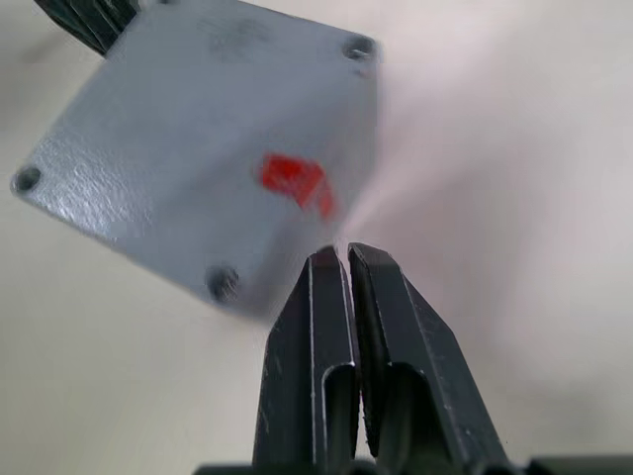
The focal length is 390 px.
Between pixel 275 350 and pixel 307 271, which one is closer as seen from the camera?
pixel 275 350

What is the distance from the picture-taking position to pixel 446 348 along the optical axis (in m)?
0.065

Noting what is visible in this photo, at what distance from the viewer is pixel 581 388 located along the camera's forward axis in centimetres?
10.9

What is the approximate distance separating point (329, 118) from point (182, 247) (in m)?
0.047

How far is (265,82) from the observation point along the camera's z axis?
99 millimetres

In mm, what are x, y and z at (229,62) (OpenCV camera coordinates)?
(-23, -46, 103)

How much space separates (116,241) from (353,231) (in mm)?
76

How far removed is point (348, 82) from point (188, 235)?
5.5 centimetres

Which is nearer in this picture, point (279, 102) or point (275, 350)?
point (275, 350)

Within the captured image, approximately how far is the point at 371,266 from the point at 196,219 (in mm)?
42

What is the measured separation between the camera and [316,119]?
96 mm

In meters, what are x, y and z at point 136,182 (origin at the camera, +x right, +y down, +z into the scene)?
(-0.044, -0.013, 0.094)

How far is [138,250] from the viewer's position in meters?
0.090

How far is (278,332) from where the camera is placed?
0.231ft

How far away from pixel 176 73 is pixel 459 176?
96mm

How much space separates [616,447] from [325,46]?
133mm

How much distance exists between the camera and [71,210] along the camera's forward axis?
0.318ft

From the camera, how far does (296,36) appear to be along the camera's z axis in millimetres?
103

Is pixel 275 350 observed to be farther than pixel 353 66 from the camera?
No

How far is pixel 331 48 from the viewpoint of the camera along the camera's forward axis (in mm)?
101

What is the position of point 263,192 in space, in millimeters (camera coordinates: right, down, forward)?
(-12, -10, 92)
